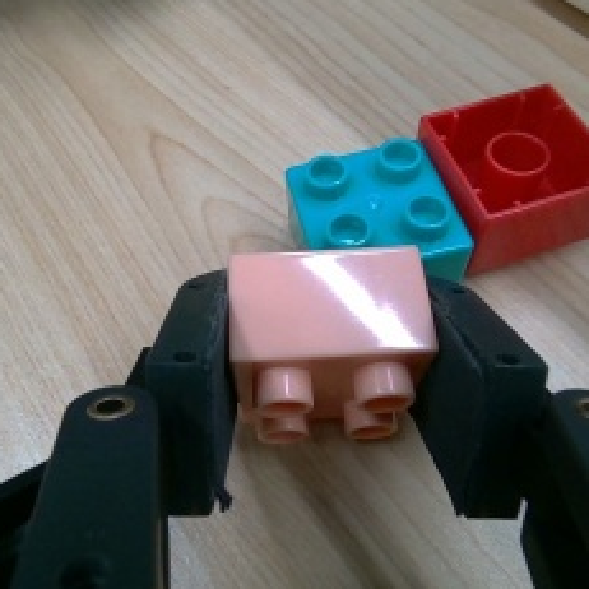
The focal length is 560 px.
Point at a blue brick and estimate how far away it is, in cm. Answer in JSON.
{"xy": [370, 200], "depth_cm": 11.6}
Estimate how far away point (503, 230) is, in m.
0.112
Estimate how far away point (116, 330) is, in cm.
12.7
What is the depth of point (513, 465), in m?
0.074
